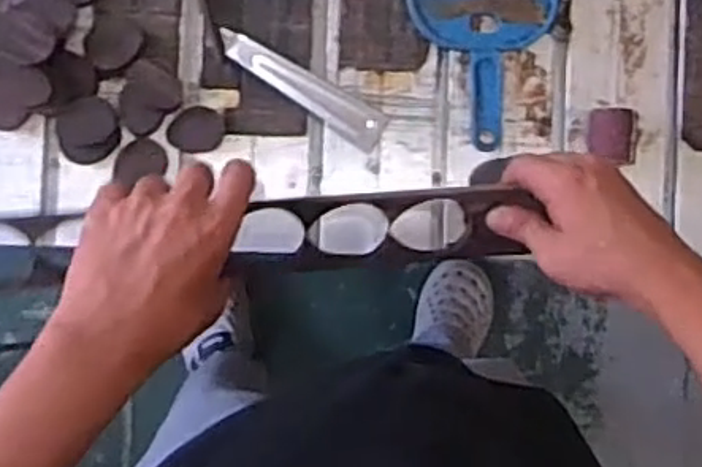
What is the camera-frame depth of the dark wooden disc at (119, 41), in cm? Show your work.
Opposite edges: (85, 43), (144, 43)
Actual size across the view ~ 4.5 cm
Size in the image = 144 - 85 = 59 px
Focal length ~ 910 px
Distance from the camera = focal length * actual size / size in the image = 910 * 4.5 / 59 = 69.4 cm
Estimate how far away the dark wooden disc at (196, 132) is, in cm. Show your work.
Opposite edges: (166, 130), (226, 130)
Actual size across the view ~ 4.7 cm
Size in the image = 226 - 166 = 60 px
Distance from the camera = focal length * actual size / size in the image = 910 * 4.7 / 60 = 71.3 cm
